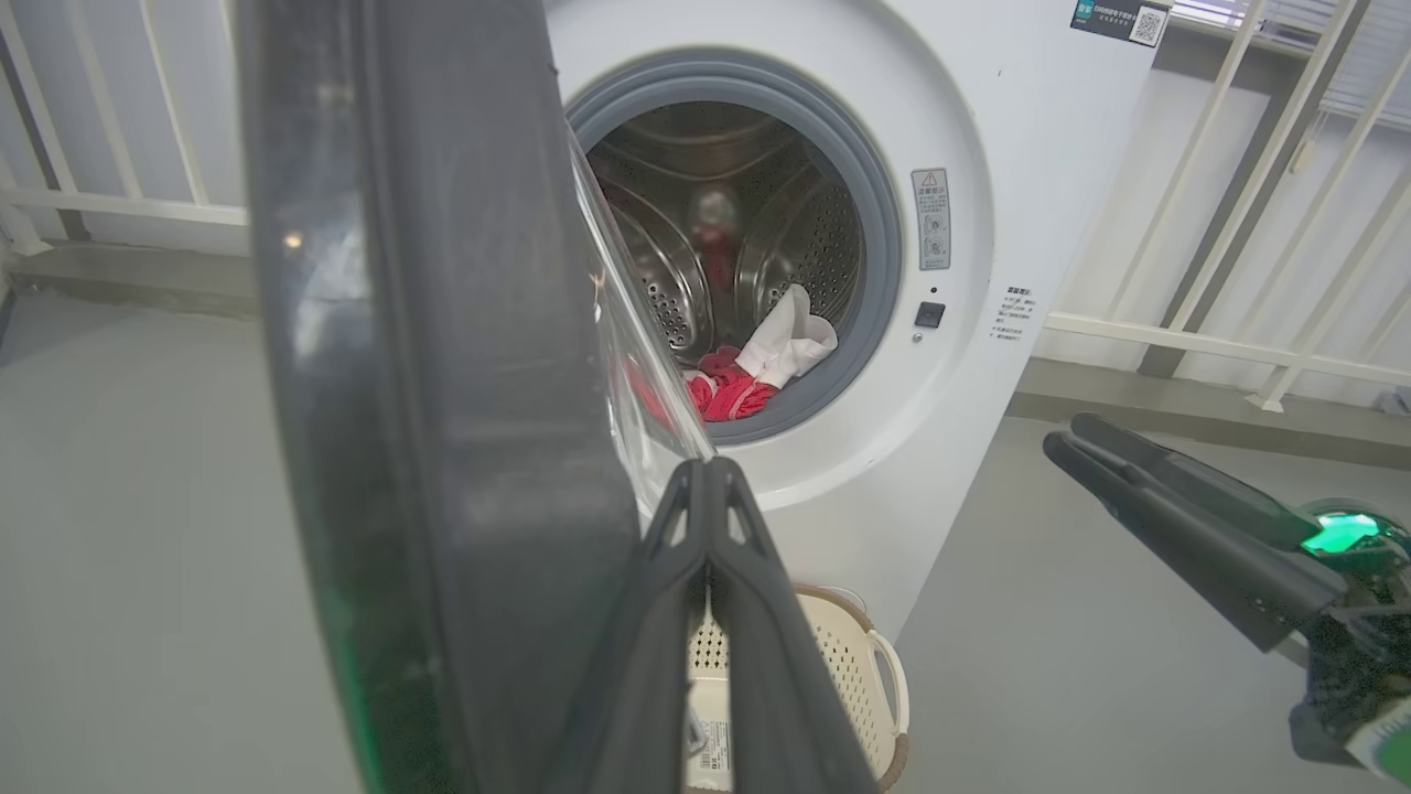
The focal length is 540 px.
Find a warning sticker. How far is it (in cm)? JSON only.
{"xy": [928, 180], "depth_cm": 42.0}
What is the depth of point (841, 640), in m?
0.604
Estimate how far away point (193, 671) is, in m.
0.590
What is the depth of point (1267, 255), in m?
1.277
